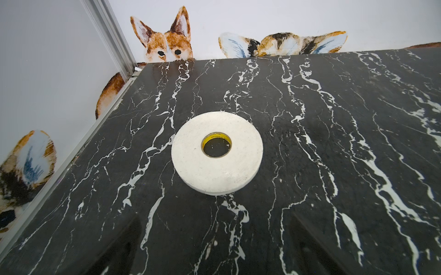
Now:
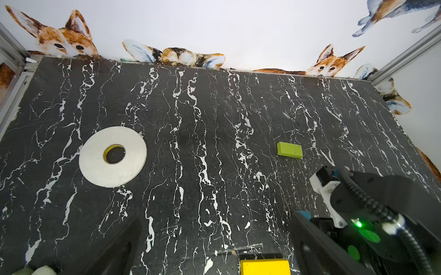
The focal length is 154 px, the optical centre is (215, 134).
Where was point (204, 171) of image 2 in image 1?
[387, 188]
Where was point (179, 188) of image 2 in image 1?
[341, 215]
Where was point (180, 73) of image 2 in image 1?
[285, 60]
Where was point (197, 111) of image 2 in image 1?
[326, 96]
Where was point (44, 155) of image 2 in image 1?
[134, 143]
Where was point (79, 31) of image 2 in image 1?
[181, 31]
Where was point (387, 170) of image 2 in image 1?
out of view
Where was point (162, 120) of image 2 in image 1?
[275, 107]
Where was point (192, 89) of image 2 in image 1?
[308, 73]
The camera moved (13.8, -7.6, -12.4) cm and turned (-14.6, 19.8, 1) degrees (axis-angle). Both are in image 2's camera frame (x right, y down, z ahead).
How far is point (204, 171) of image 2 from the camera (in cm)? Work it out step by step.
In image 1: (387, 188)
Lens distortion: small
Corrected for the turn = (387, 188) rotated by (14.6, -19.8, -1) degrees = (294, 137)
Parallax in x = 294 - 204 = 90 px
Pixels from centre = 294 - 215 = 79 px
Depth = (focal length × move right - pixels from centre × move ahead) / parallax = (154 × 13.8 - 79 × (-12.4)) / 90 = (2125.2 - (-979.6)) / 90 = 3104.8 / 90 = 34.5 cm
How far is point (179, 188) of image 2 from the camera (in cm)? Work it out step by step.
In image 1: (341, 215)
Lens distortion: small
Corrected for the turn = (341, 215) rotated by (14.6, -19.8, -1) degrees = (264, 159)
Parallax in x = 264 - 179 = 85 px
Pixels from centre = 264 - 215 = 49 px
Depth = (focal length × move right - pixels from centre × move ahead) / parallax = (154 × 13.8 - 49 × (-12.4)) / 85 = (2125.2 - (-607.6)) / 85 = 2732.8 / 85 = 32.2 cm
